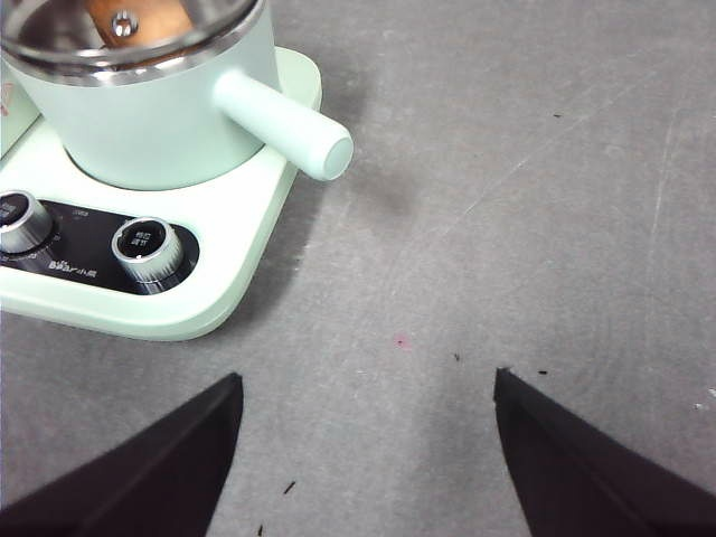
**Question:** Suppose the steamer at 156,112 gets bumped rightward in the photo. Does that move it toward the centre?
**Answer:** yes

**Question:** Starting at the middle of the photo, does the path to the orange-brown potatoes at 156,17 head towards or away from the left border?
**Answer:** towards

